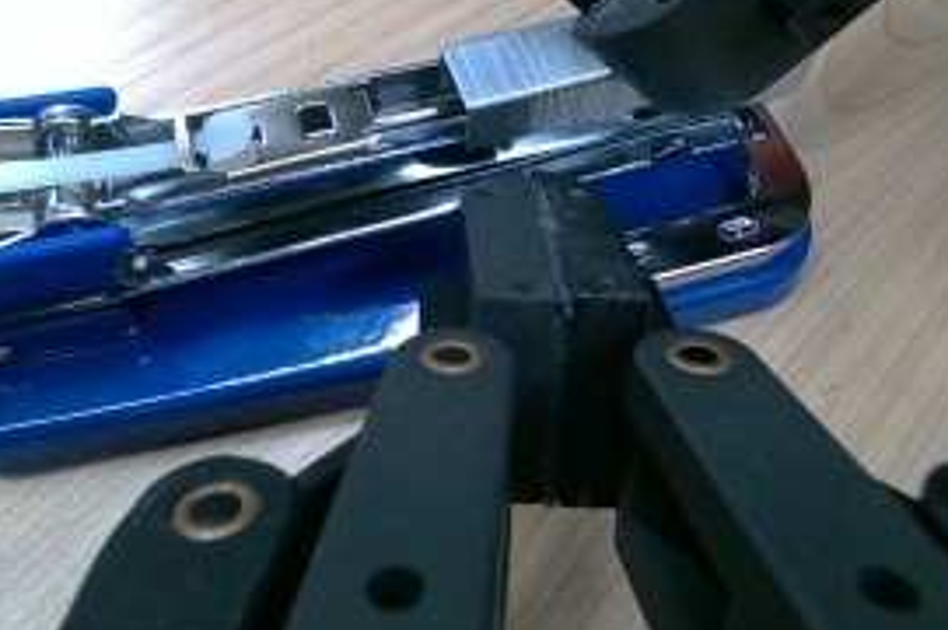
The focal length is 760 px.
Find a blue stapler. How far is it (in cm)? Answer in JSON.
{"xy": [159, 271], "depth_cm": 10.0}
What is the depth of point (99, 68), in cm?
14.6
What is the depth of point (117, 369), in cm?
10.2
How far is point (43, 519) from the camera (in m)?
0.100
